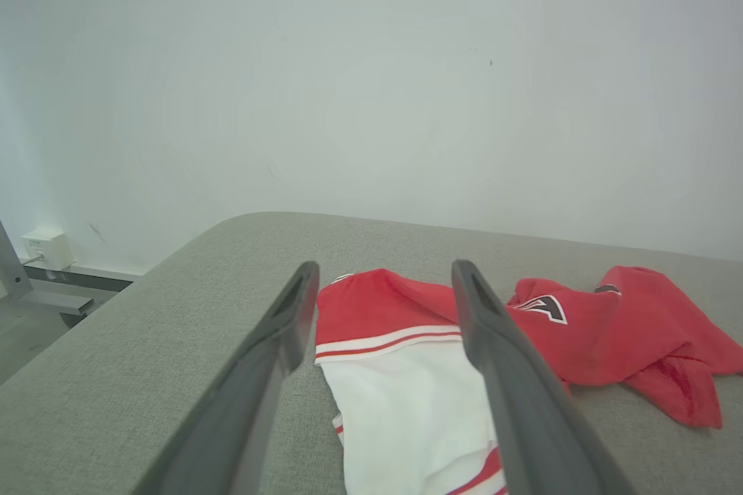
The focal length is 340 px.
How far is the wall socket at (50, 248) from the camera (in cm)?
87.1
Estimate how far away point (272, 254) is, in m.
0.416
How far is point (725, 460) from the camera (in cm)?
21.0
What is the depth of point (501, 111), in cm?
60.2
